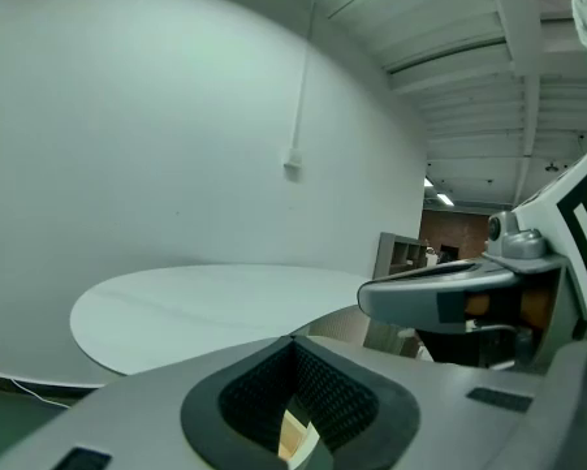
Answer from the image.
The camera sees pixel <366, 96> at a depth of 1.303 m.
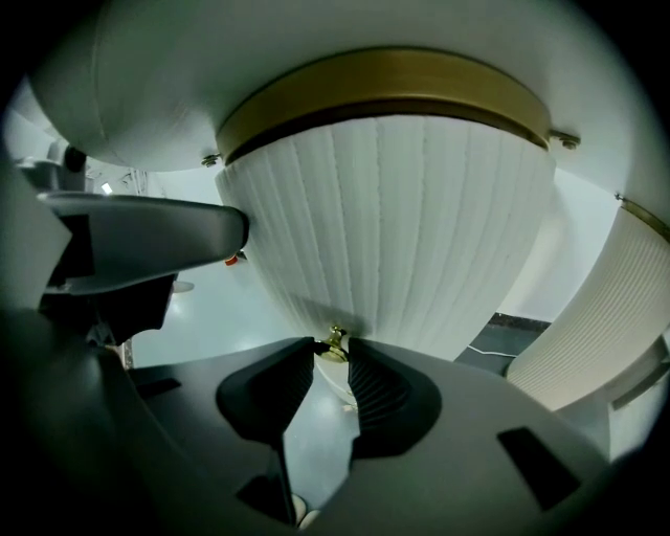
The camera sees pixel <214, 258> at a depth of 0.065 m.
